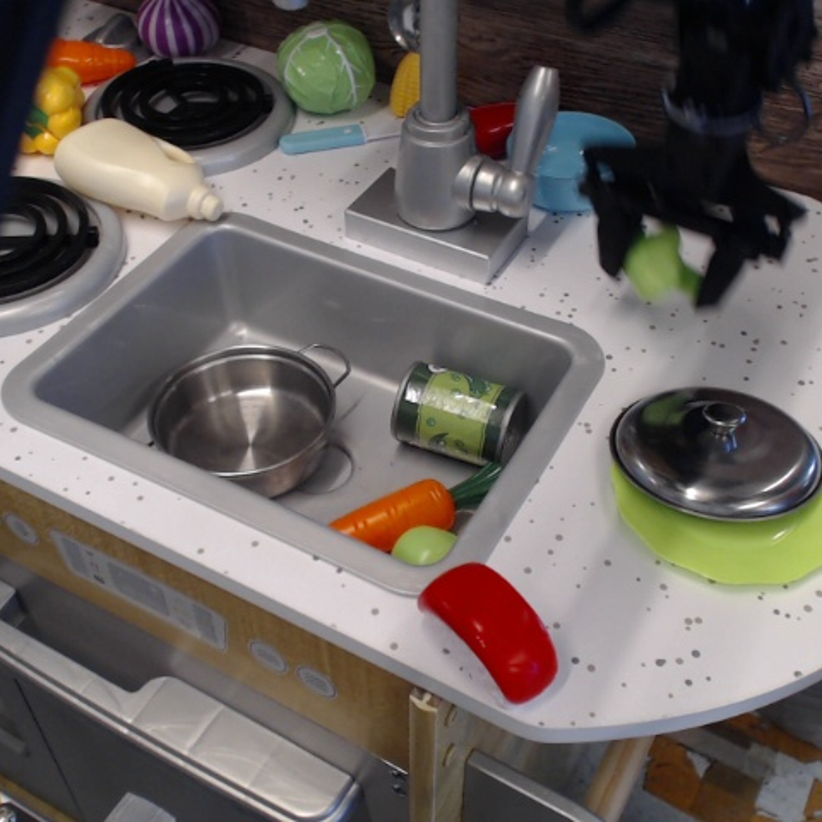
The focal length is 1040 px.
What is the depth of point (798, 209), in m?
0.449
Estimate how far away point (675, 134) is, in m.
0.435
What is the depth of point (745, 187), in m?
0.456
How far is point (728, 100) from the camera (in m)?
0.408
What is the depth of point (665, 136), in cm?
43.9
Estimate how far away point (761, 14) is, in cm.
39.7
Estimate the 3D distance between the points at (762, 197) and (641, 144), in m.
0.059
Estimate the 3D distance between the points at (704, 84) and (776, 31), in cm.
4.0
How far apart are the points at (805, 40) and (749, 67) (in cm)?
2.9
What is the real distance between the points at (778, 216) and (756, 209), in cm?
1.0
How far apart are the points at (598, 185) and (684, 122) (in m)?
0.071
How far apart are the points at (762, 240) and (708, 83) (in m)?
0.085
